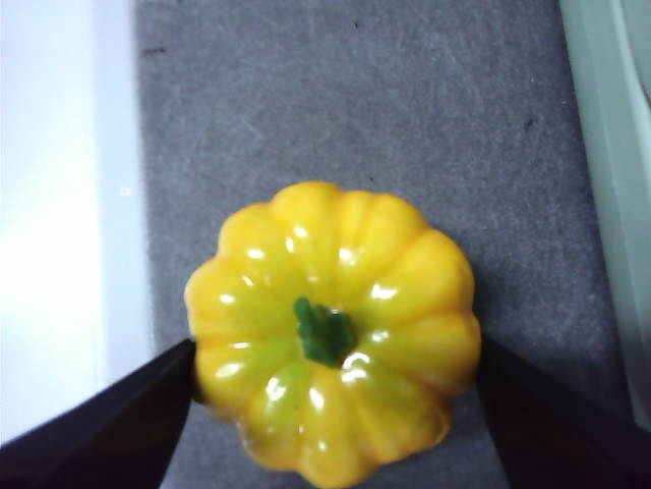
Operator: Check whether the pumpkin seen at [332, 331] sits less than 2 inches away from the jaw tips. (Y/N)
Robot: Y
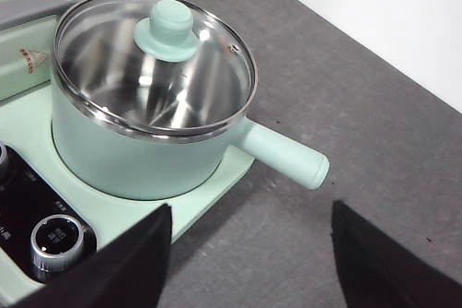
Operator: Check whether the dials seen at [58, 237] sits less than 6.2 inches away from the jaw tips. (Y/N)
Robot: N
